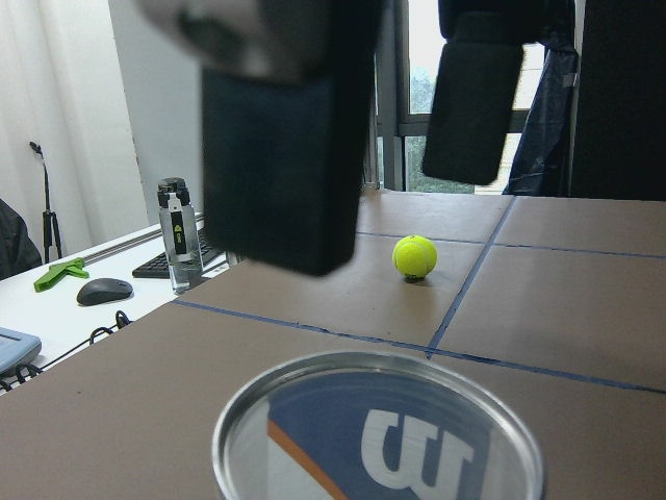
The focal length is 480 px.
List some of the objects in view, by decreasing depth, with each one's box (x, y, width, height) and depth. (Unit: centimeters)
1. green clamp: [33, 257, 56, 36]; 117.5 cm
2. black keyboard: [132, 229, 91, 50]; 114.7 cm
3. black computer mouse: [77, 278, 56, 28]; 99.9 cm
4. clear water bottle: [157, 177, 46, 118]; 95.9 cm
5. grey plastic device: [0, 327, 42, 47]; 76.4 cm
6. yellow tennis ball: [392, 235, 45, 44]; 72.7 cm

